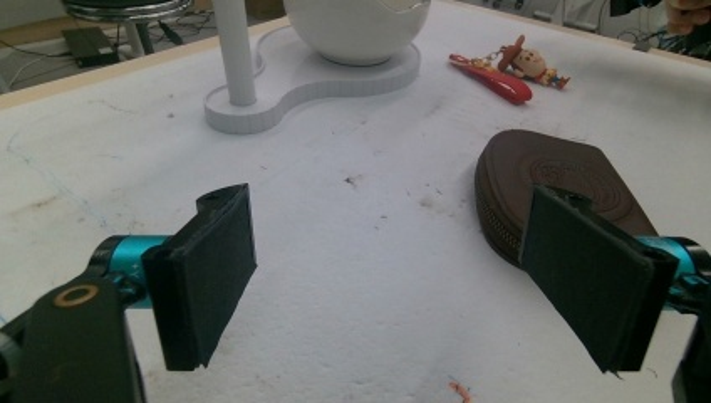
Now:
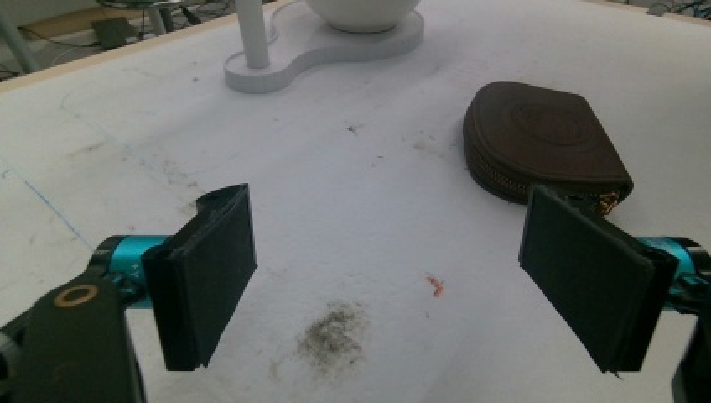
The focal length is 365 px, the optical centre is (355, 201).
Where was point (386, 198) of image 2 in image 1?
[394, 272]
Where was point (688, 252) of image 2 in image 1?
on the gripper
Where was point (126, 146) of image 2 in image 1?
[84, 202]
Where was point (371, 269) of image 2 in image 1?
[383, 373]
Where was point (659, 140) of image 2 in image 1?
[676, 194]
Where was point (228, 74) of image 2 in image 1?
[209, 112]
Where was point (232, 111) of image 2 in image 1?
[212, 156]
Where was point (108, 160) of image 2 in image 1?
[60, 221]
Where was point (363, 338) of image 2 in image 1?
out of view
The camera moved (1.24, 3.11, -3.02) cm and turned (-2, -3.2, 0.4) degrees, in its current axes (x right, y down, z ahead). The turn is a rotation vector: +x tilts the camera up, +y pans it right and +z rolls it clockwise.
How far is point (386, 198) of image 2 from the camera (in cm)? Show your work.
Match in image 1: (394, 272)
Lens distortion: small
With the camera's turn undone = (394, 272) rotated by (2, 3.2, -0.4) degrees = (415, 259)
Shift in y = 259 - 198 = 61 px
Pixels from centre = 259 - 201 = 58 px
Depth = (focal length · move down - pixels from centre · move ahead) / shift = (365 · 3.11 - 58 · (-3.02)) / 61 = (1135.15 - (-175.16)) / 61 = 1310.31 / 61 = 21.5 cm
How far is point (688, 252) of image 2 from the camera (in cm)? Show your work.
Match in image 1: it moves with the camera, so can't triangulate
Estimated depth ≈ 7.7 cm
